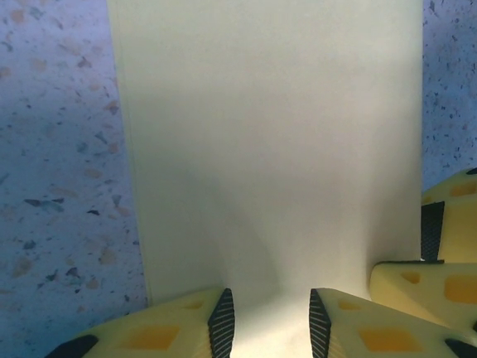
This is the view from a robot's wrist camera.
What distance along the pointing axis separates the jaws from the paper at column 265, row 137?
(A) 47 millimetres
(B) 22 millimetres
B
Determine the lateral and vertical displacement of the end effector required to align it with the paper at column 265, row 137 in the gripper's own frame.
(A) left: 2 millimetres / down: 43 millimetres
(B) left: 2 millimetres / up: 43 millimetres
B
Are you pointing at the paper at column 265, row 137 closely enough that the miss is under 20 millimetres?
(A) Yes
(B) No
B
